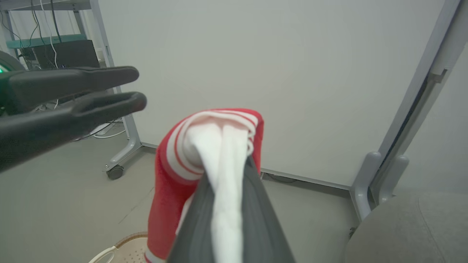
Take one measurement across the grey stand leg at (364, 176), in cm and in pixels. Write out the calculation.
Real size ≈ 20.6 cm
Edges: (357, 214), (370, 152)
Apparent size = sqrt((370 - 357)^2 + (214 - 152)^2) = 63 px
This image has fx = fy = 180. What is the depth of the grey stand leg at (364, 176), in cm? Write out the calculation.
Distance from the camera = focal length * real size / apparent size = 180 * 20.6 / 63 = 58.9 cm
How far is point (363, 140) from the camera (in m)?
0.54
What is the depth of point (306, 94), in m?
0.52
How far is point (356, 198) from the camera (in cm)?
59.4
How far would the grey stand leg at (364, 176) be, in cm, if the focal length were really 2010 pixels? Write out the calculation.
Distance from the camera = focal length * real size / apparent size = 2010 * 20.6 / 63 = 657.2 cm
